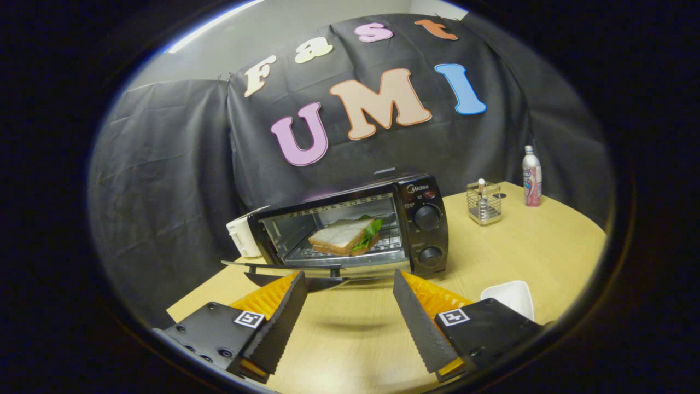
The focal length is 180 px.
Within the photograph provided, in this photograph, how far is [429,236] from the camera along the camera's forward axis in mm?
237

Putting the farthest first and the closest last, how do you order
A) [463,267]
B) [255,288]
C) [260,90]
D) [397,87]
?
[260,90], [397,87], [255,288], [463,267]

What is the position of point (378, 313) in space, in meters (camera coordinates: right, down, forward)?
(0.038, 0.198, 0.230)

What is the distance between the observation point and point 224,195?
2.585ft

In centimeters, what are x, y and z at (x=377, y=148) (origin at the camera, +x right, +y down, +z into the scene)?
(9.3, -25.3, 67.5)

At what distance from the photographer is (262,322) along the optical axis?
60 mm

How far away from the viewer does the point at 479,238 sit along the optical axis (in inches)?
12.97

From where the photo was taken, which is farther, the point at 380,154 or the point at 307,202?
the point at 380,154

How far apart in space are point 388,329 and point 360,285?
12.8 cm

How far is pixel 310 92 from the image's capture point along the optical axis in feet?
2.154

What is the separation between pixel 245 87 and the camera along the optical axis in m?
0.728

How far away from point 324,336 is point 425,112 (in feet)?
2.669

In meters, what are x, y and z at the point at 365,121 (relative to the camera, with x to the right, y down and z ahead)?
(0.043, -0.379, 0.643)

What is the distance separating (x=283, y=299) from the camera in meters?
0.093

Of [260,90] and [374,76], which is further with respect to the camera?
[260,90]

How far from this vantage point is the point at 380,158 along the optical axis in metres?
0.687

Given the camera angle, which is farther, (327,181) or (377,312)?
(327,181)

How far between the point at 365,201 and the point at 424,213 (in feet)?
0.278

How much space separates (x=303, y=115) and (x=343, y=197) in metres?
0.674

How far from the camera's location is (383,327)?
0.199 m

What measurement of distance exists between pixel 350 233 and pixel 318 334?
0.215 meters

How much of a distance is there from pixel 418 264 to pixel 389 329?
0.128 m

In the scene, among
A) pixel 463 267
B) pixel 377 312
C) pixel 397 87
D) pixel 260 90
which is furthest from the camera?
pixel 260 90
